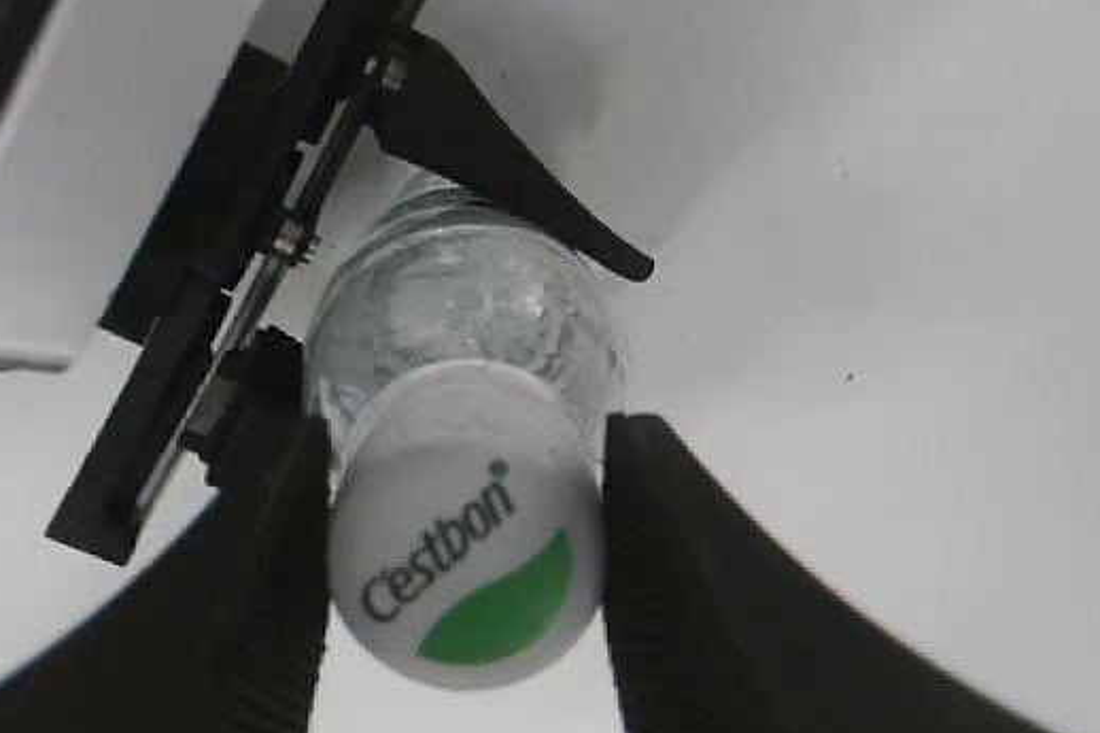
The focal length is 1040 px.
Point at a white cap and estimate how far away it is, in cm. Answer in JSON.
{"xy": [468, 523], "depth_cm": 11.7}
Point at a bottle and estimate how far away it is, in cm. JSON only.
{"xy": [506, 321], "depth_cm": 17.7}
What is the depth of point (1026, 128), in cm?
30.2
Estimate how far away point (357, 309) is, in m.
0.184
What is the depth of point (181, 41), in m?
0.142
